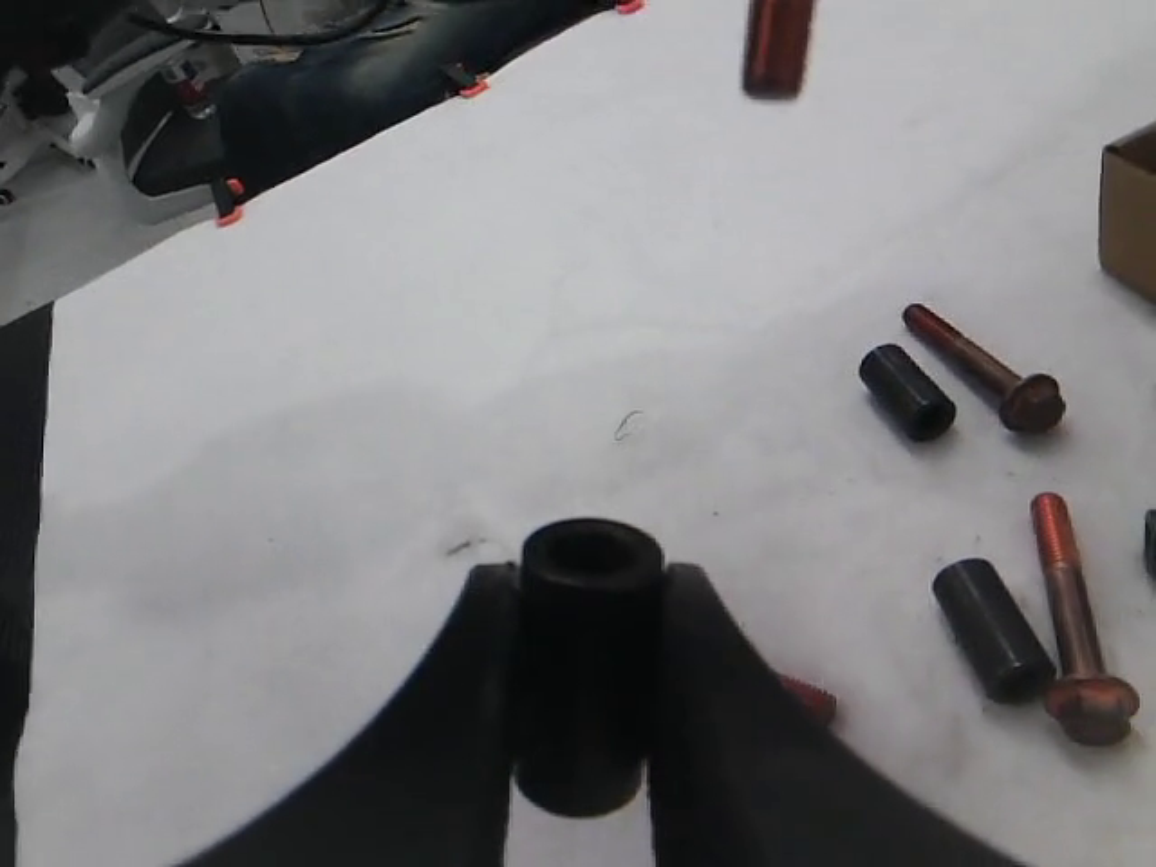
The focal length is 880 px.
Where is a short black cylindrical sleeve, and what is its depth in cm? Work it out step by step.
Location: (586, 703)
Opposite edges: (571, 817), (597, 518)
Size in the image = sqrt((597 - 571)^2 + (817 - 518)^2) = 300 px
True size: about 3.5 cm
Distance from the camera = focal length * true size / size in the image = 880 * 3.5 / 300 = 10.3 cm
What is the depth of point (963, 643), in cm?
23.7
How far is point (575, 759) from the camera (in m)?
0.10
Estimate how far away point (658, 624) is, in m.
0.10
